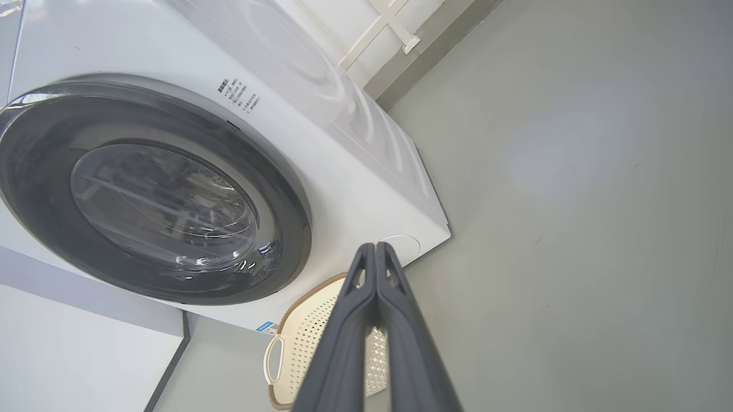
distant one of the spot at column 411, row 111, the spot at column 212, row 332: spot at column 212, row 332
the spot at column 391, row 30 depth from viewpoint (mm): 1032
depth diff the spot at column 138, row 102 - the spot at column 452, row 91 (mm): -572
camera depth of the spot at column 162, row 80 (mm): 328
